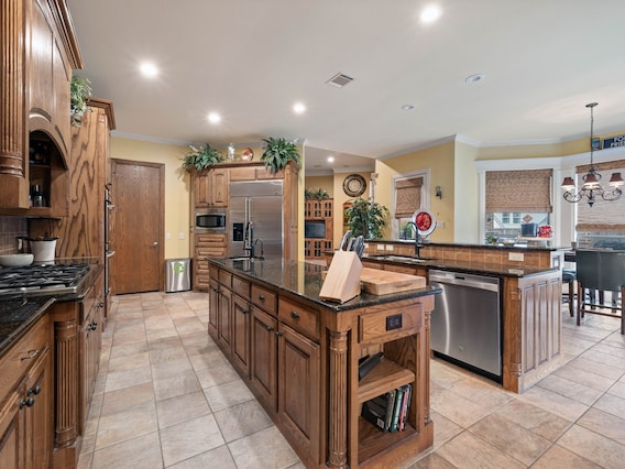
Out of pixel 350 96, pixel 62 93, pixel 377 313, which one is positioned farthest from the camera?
pixel 350 96

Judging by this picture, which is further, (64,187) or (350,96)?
(350,96)

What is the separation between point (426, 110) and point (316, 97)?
1677 millimetres

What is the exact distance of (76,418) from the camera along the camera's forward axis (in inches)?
60.7

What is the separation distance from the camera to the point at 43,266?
2.23 metres

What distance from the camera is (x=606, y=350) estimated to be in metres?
3.15

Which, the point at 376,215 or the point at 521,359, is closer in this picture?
the point at 521,359

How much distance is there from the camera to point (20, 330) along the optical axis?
966mm

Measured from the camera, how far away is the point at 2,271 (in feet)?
6.72

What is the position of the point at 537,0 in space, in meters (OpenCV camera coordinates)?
(1.67, -1.75, 2.29)

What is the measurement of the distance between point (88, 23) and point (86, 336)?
2528 mm

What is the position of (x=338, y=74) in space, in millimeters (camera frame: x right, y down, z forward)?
(278, -1773, 3303)

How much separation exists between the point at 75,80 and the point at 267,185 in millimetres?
3003

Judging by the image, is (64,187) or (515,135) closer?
(64,187)

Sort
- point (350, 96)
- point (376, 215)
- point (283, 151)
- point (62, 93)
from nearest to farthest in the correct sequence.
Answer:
point (62, 93), point (350, 96), point (283, 151), point (376, 215)

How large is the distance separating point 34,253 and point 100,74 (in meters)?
2.05

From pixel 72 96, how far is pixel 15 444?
2805mm

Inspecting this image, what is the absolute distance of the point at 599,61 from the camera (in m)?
3.14

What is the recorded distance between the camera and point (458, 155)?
5.61 metres

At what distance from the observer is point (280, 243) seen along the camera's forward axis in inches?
210

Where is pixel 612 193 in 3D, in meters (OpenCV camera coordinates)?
(4.92, -0.68, 5.11)

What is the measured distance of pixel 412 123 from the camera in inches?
194

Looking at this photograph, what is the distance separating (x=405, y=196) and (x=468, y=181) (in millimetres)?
1207
